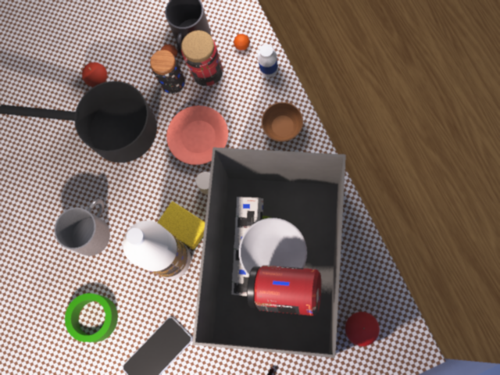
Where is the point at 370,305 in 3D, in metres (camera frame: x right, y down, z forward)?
(0.260, 0.255, 1.346)

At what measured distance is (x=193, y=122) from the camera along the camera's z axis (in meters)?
1.483

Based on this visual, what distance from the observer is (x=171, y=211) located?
1.399 m

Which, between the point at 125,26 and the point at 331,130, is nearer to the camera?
the point at 125,26

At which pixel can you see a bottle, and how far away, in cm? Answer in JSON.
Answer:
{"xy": [156, 250], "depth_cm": 115.8}

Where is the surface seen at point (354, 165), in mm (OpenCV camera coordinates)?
(379, -81, 2270)

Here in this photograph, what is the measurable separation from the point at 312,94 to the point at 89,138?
1091mm

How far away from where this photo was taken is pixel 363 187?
7.369ft

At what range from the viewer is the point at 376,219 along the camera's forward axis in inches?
87.19

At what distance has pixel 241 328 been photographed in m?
1.357

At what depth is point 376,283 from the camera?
4.450ft

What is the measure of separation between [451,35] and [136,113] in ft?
4.593

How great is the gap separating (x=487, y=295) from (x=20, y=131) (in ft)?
5.149

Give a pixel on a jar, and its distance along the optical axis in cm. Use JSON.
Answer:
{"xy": [167, 71], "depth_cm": 139.4}

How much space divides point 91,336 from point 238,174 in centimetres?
47.2

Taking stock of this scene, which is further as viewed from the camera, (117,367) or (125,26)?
(125,26)

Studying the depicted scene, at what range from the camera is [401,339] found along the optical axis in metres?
1.324

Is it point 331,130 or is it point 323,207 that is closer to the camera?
point 323,207

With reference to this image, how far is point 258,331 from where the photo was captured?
135.2cm
